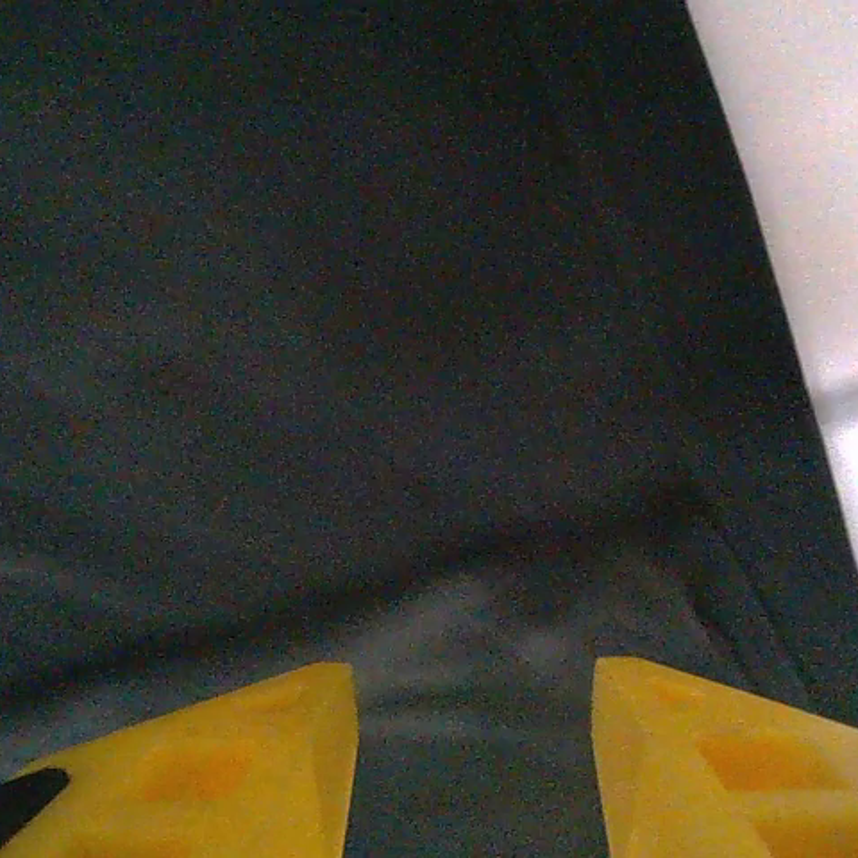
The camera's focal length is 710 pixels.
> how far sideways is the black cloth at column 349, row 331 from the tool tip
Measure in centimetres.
2.3cm left, more or less.
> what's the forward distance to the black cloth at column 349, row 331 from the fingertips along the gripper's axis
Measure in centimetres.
Around 5.8cm forward.
